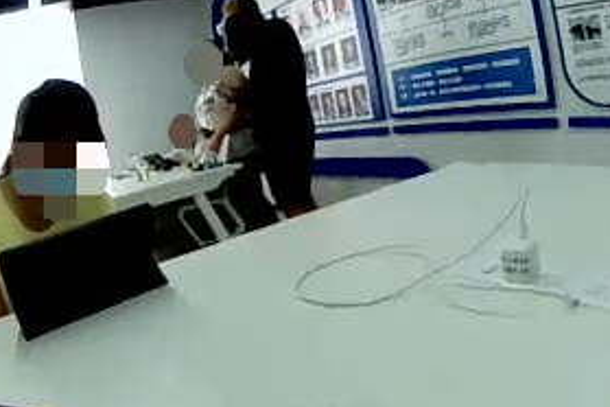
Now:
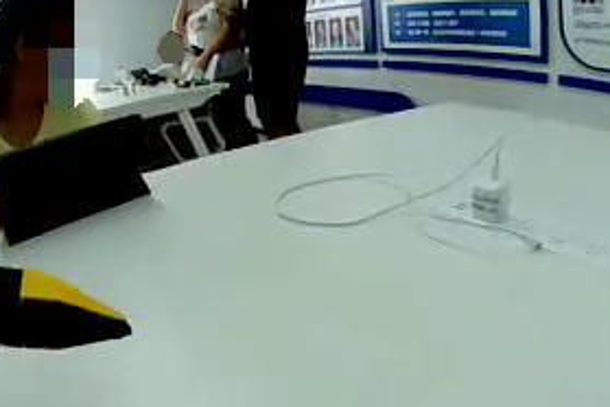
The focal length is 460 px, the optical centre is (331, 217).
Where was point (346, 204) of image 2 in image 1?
[371, 281]
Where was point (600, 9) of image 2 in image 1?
[599, 44]
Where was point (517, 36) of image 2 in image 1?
[522, 84]
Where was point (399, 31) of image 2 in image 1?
[405, 95]
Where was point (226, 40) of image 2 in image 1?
[234, 121]
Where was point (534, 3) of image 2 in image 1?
[534, 48]
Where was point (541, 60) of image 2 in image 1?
[549, 105]
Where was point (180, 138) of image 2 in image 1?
[198, 222]
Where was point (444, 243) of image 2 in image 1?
[477, 312]
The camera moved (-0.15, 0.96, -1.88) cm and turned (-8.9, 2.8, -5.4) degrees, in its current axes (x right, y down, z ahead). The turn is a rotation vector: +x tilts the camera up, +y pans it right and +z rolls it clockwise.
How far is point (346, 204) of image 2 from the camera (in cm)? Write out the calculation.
Same point in image 1: (371, 281)
Lens distortion: small
Corrected for the turn = (371, 281) rotated by (8.9, -2.8, 5.4) degrees = (345, 212)
Shift in y = 212 - 204 = 8 px, too small to triangulate
Depth by eye ≈ 55.2 cm
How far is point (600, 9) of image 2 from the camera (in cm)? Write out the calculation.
Same point in image 1: (599, 44)
Lens distortion: too large to triangulate
Depth by eye ≈ 168.3 cm
